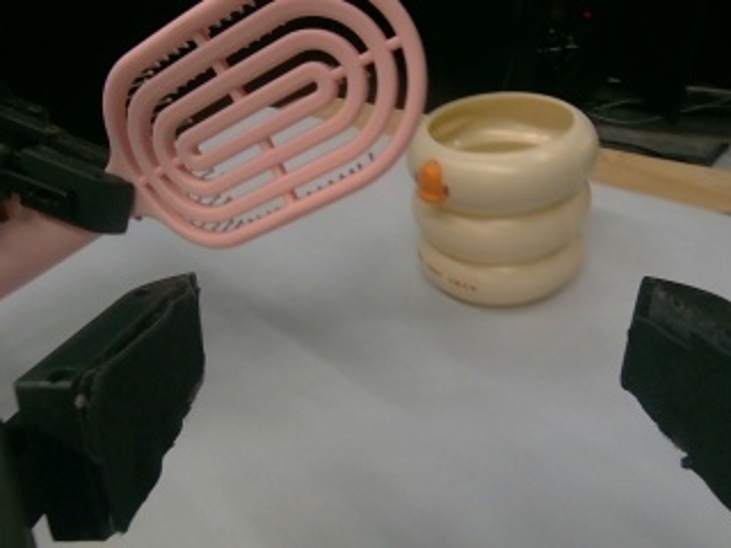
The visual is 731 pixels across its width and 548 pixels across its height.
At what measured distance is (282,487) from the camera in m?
0.23

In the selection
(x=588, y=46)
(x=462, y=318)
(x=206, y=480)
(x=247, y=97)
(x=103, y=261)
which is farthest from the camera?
(x=588, y=46)

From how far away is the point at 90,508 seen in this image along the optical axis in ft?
0.21

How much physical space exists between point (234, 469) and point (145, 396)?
0.633 ft

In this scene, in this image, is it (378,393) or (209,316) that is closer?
(378,393)

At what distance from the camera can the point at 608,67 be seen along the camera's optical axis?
194.0cm

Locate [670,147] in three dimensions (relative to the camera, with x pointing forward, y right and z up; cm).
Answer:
(159.9, 98.3, 40.9)

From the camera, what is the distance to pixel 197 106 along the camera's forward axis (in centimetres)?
17.8

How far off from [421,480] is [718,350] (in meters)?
0.18

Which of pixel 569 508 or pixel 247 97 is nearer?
pixel 247 97

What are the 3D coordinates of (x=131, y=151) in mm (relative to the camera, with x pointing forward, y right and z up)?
(188, -89, 47)

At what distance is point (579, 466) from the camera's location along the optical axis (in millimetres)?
217

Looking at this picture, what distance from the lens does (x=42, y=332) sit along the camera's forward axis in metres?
0.35

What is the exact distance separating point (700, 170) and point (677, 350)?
417 mm

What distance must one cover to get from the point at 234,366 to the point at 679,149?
1.73 metres

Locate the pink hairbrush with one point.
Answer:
[261,122]

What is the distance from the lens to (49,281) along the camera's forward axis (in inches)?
15.90

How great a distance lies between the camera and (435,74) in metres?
1.49

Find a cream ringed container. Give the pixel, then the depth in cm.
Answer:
[501, 199], 24.4 cm
